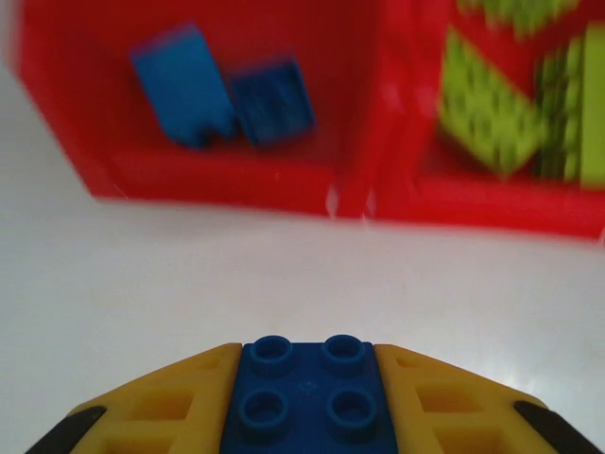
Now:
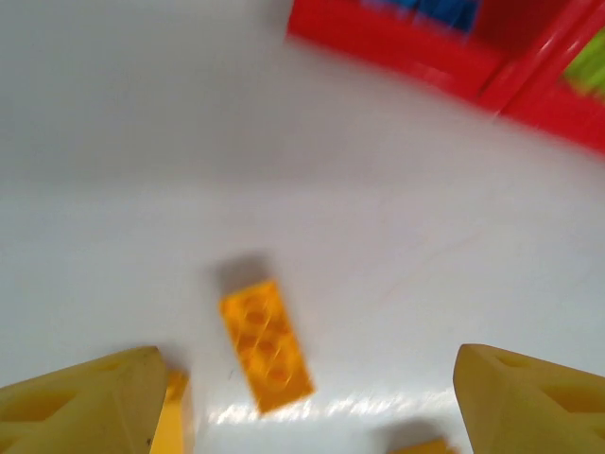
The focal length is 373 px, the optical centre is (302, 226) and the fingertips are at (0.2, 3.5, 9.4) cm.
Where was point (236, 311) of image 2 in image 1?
out of view
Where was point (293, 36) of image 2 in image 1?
[103, 195]
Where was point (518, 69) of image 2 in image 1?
[358, 180]
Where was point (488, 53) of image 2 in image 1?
[313, 170]
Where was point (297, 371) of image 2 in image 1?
out of view
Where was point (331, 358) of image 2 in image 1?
out of view
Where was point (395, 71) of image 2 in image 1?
[221, 204]
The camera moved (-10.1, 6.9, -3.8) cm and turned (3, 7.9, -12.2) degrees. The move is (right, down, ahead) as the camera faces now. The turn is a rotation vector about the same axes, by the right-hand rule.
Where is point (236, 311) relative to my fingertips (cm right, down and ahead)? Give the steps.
Match in image 1: out of view, so can't triangulate
Depth: about 18.7 cm
Right of the camera = (x - centre x) * depth / focal length = (236 - 302) * 18.7 / 373 = -3.3 cm
Down from the camera = (y - centre y) * depth / focal length = (311 - 226) * 18.7 / 373 = 4.3 cm
From the fingertips = (right, down, depth) - fingertips = (-3.3, 4.3, 18.7) - (0.2, 3.5, 9.4) = (-3.5, 0.8, 9.3) cm
Between the fingers? no
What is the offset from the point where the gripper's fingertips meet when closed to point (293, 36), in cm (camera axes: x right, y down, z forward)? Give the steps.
Match in image 1: (103, 195)
Lens distortion: small
Corrected for the turn = (103, 195) rotated by (-3, -7.9, 12.2) degrees = (43, 162)
Shift in x = 43 - 293 = -250 px
Pixels from centre = 43 - 302 = -259 px
Depth = (focal length * move right - pixels from centre * move ahead) / shift = (373 * (-10.1) - (-259) * (-3.8)) / (-250) = (-3767.3 - 984.2) / (-250) = -4751.5 / (-250) = 19.0 cm
Right of the camera = (x - centre x) * depth / focal length = (293 - 302) * 19.0 / 373 = -0.5 cm
Down from the camera = (y - centre y) * depth / focal length = (36 - 226) * 19.0 / 373 = -9.7 cm
From the fingertips = (right, down, depth) - fingertips = (-0.5, -9.7, 19.0) - (0.2, 3.5, 9.4) = (-0.7, -13.2, 9.6) cm
Between the fingers? no
